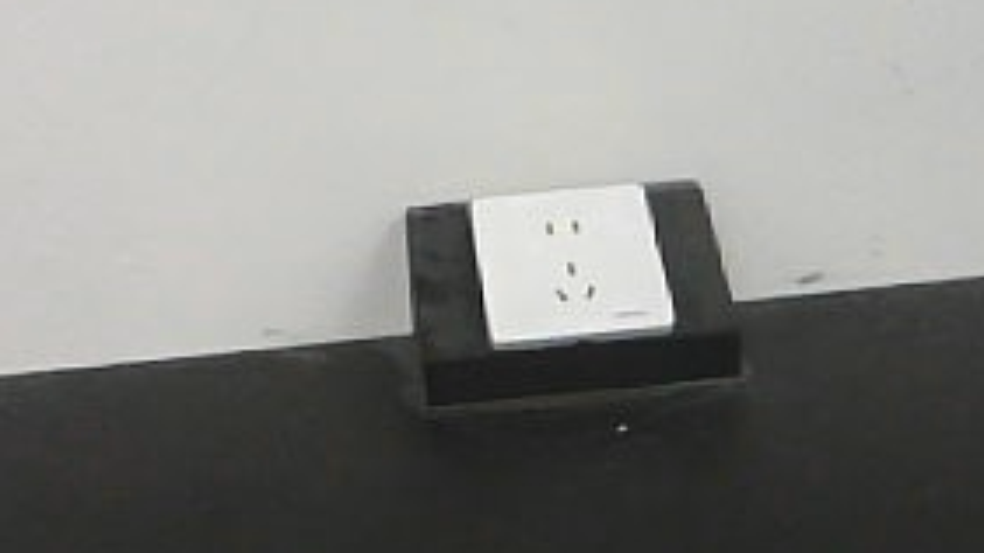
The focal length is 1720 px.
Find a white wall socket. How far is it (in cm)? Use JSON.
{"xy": [565, 253], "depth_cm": 80.6}
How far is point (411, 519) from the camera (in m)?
0.69
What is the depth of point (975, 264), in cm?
87.5
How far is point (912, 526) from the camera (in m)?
0.65
